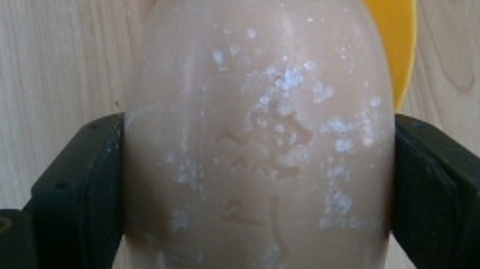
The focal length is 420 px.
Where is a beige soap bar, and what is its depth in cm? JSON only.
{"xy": [258, 148], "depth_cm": 7.3}
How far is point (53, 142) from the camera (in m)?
0.182
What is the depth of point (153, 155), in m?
0.078
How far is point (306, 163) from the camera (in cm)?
7.4
